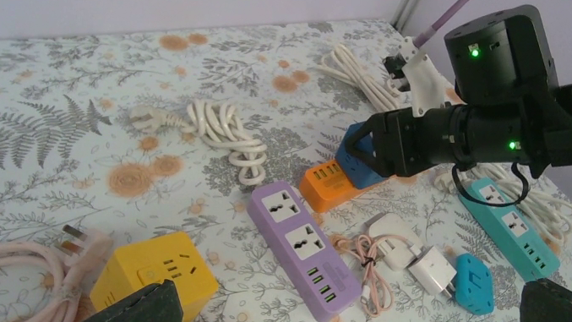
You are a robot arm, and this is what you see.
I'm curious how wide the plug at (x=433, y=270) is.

0.047 metres

